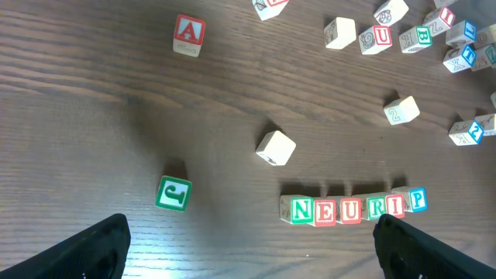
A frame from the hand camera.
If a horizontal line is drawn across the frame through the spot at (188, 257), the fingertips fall above it.
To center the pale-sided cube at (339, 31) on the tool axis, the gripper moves 12 centimeters to the right and 6 centimeters up.
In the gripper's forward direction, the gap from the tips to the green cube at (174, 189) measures 13 centimeters.
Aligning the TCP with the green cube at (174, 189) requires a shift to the left.
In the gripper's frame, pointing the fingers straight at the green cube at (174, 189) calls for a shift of 7 centimeters to the left and 8 centimeters down.
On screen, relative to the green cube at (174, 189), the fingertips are lower.
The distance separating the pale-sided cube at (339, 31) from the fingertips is 32 centimeters.
